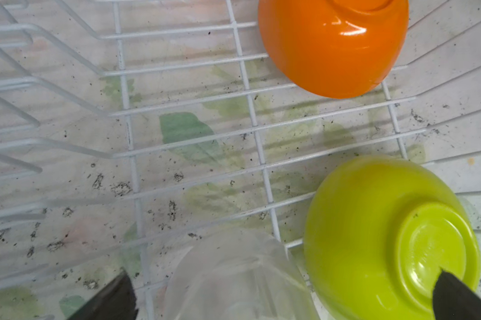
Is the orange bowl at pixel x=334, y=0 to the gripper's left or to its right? The orange bowl at pixel x=334, y=0? right.
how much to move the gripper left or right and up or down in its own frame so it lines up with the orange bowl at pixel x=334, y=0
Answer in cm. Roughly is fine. The alignment correction needed for the orange bowl at pixel x=334, y=0 in the end effector's frame is 3 centimeters to the right and 7 centimeters up.
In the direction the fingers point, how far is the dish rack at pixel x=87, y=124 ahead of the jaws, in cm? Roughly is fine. 13 centimeters from the fingertips.
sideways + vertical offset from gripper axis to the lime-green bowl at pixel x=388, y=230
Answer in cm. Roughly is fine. The gripper should go 6 centimeters to the right and 3 centimeters down.
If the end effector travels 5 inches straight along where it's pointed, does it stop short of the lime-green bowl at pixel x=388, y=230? no
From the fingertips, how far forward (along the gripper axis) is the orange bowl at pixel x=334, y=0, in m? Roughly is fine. 0.13 meters more.
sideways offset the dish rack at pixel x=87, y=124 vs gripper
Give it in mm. About 137 millimeters to the left.
